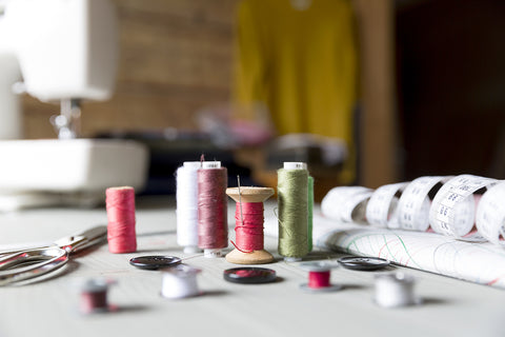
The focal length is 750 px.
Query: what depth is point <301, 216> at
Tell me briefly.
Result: Close to 17.0 in.
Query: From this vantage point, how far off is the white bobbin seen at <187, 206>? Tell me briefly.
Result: Maybe 18.1 in.
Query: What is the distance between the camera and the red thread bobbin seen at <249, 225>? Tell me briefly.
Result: Estimated at 16.8 in.
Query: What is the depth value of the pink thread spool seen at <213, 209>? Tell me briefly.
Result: About 17.4 in.
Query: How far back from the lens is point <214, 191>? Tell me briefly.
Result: Estimated at 17.4 in.
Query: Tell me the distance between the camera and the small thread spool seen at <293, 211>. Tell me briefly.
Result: Maybe 16.9 in.
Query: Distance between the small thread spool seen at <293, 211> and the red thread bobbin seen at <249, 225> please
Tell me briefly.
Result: Somewhere around 1.0 in.
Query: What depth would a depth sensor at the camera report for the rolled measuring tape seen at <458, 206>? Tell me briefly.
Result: 17.0 in from the camera.
